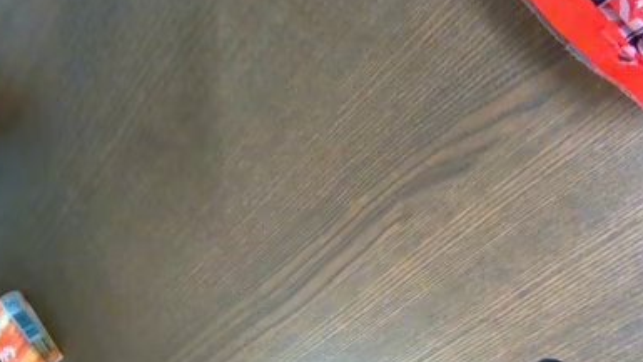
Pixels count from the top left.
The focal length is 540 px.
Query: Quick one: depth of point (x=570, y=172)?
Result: 289 mm
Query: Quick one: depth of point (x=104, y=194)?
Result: 399 mm
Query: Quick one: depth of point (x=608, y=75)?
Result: 237 mm
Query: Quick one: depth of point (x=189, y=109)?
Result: 358 mm
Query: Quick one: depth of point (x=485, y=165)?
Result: 303 mm
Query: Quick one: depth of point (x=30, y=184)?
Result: 424 mm
